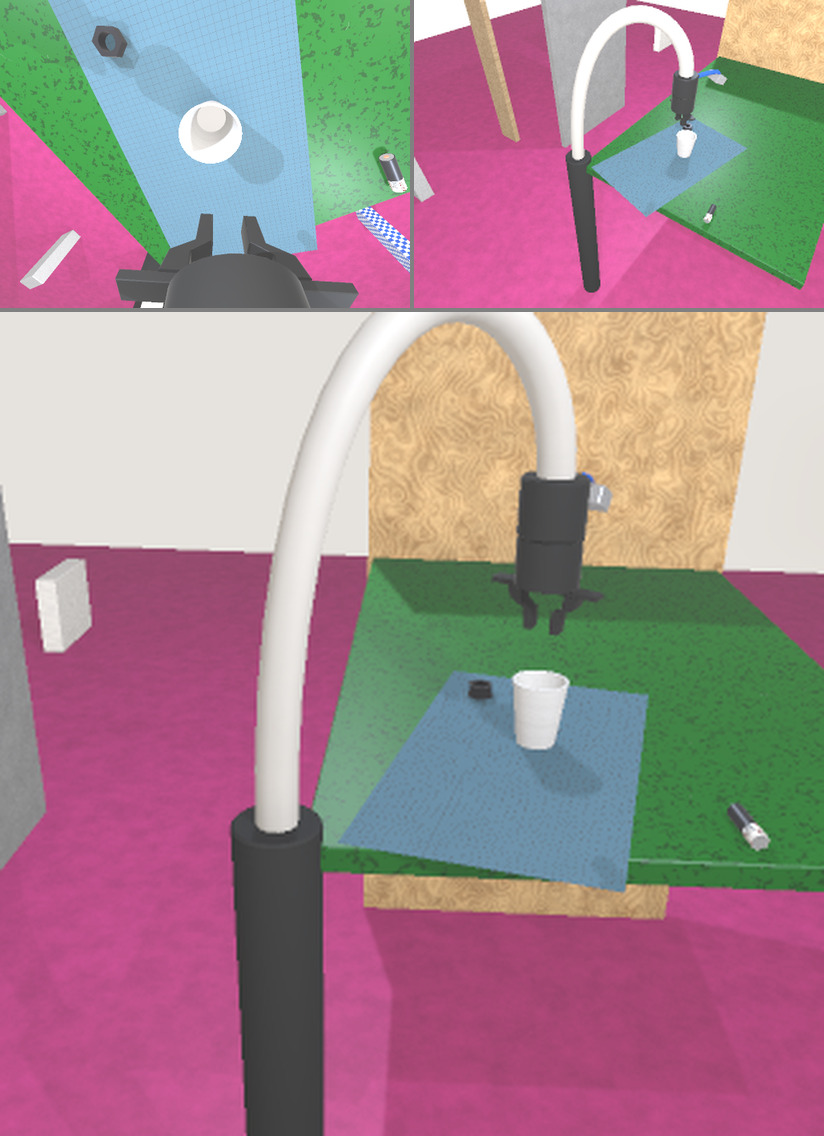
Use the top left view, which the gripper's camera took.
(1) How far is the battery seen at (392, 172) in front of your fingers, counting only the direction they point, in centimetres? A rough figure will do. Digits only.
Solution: 14
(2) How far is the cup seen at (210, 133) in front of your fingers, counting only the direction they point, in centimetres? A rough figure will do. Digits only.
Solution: 15
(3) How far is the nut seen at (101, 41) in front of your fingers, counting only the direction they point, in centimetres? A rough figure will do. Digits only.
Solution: 16
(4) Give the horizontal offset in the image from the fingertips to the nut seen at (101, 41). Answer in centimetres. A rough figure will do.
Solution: left 15
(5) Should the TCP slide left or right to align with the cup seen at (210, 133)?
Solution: left
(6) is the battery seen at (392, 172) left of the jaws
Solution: no
